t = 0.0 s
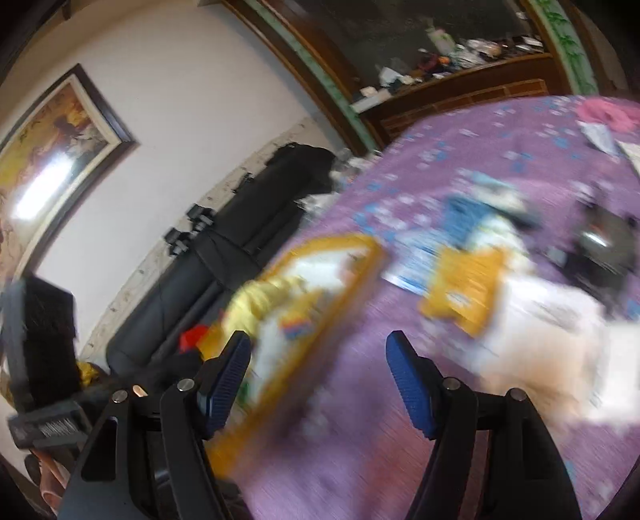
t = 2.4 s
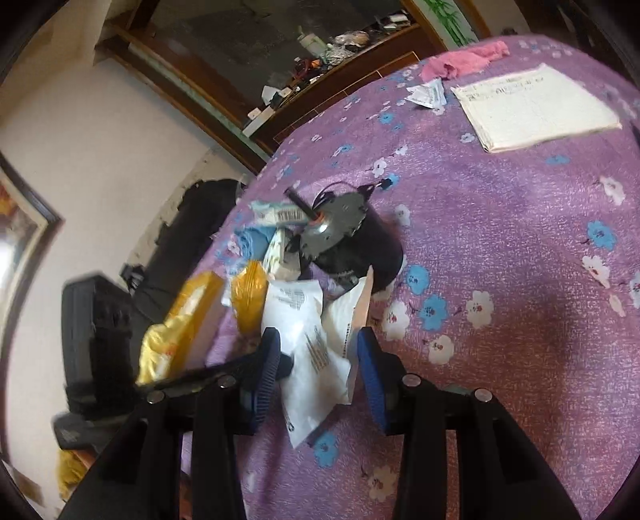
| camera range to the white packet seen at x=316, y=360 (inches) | 5.8 |
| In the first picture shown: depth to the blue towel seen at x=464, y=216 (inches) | 7.3 |
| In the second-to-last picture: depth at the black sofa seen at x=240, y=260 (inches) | 46.3 |
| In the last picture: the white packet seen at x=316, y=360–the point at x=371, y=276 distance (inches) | 2.5 |
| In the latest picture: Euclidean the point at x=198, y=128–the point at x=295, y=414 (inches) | 84.8 |
